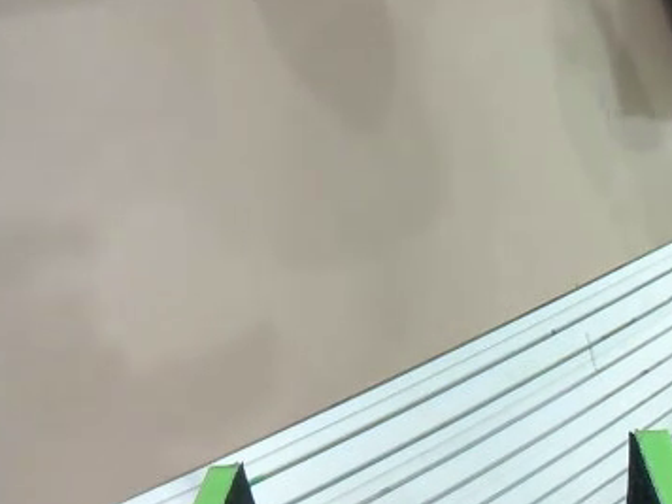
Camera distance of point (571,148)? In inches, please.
Maybe 17.8in.
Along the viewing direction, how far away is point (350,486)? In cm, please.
It's about 54.4cm away.
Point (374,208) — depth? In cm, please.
Estimated at 39.9cm.
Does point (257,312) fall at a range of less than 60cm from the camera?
yes
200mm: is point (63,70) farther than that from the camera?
yes
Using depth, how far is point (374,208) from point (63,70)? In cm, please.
Best guess: 19.3cm.
